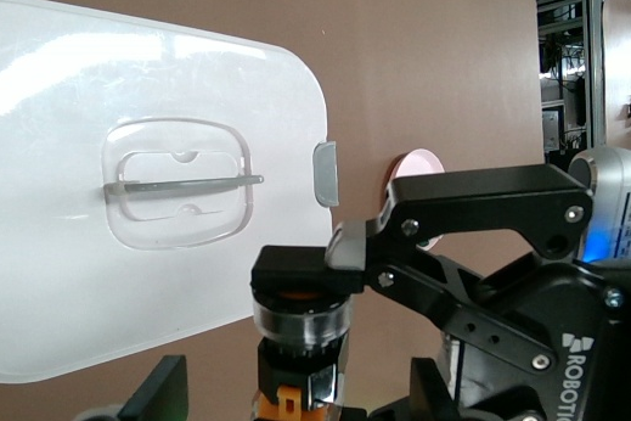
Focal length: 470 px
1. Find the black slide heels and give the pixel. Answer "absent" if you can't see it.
absent
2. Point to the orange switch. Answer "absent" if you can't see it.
(296,368)
